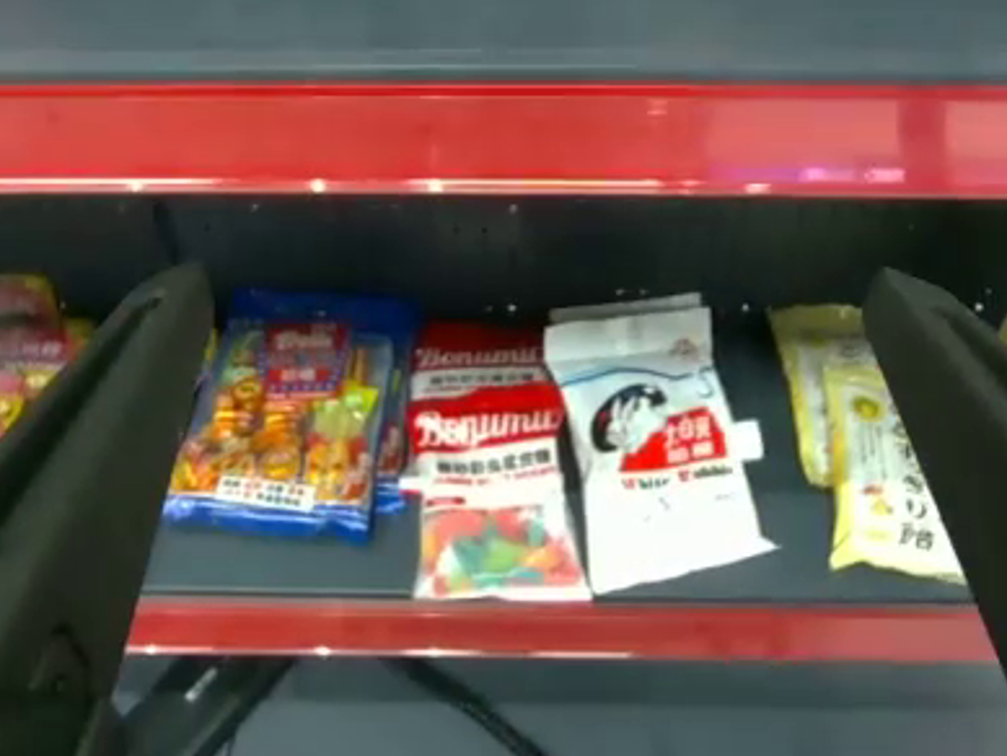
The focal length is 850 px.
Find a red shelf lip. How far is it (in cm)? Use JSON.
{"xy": [397, 138], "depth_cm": 31.4}
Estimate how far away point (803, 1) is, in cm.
34.7
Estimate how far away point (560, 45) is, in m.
0.32
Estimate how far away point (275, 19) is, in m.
0.34
